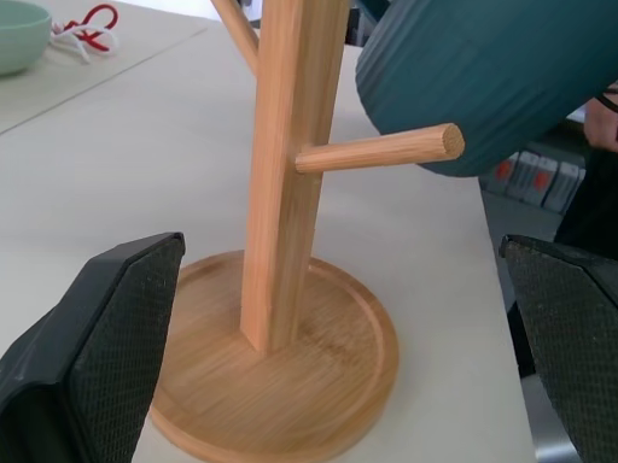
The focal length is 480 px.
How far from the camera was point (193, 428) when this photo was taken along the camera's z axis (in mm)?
187

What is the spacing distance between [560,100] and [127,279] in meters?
0.15

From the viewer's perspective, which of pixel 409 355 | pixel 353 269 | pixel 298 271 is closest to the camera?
pixel 298 271

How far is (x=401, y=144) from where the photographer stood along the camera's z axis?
5.00 inches

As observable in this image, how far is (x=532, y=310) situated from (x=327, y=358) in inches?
5.72

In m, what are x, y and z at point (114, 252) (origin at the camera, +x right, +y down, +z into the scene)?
(-0.034, 0.004, 0.082)

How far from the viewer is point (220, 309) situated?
9.44 inches

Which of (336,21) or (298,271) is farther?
(298,271)

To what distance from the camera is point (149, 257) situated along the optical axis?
0.271 ft

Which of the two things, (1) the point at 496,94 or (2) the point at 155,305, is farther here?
(1) the point at 496,94

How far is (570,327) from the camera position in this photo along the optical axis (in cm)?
7.9

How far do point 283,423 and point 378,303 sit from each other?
88mm

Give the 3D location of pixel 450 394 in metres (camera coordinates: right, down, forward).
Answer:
(0.068, 0.079, 0.232)

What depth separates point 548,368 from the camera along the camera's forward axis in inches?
3.37

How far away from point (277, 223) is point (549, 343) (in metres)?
0.11

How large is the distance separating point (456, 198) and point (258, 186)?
0.889 feet

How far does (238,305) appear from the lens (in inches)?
9.62

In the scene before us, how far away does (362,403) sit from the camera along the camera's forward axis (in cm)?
20.8

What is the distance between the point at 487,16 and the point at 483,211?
273mm

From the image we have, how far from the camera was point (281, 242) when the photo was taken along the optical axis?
0.18 m

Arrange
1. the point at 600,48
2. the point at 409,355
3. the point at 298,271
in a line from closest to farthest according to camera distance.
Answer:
the point at 600,48 < the point at 298,271 < the point at 409,355

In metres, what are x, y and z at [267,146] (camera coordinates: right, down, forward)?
(-0.015, -0.030, 0.165)

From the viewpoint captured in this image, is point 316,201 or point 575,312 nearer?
point 575,312
